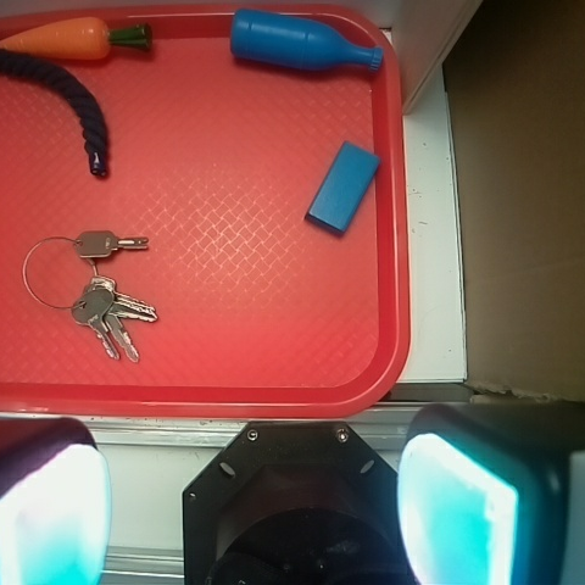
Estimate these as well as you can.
To reach the blue block at 343,188, does the red tray at 238,378 need to go left or right, judging by the image?
=> right
Taking the red tray at 238,378 as the fixed target, in which direction, right or left, must the orange carrot toy travel within the frame?
=> right
Is the width of the blue block at 343,188 too great for fingers that open to 4.6 cm? Yes or no?
=> no
